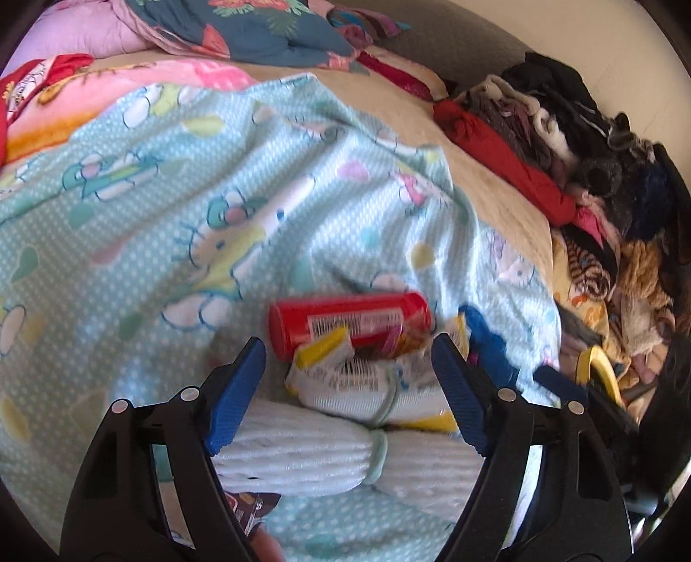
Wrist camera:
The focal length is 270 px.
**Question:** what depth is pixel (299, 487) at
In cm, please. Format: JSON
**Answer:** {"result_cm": 7.7}

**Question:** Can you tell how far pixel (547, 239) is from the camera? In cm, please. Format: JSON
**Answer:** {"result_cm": 50.3}

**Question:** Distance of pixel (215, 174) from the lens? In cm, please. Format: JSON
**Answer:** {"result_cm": 17.0}

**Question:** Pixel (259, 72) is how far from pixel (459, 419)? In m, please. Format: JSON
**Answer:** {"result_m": 0.629}

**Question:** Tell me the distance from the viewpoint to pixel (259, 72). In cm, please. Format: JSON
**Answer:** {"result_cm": 42.1}

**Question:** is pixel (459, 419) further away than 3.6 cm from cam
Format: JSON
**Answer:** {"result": true}

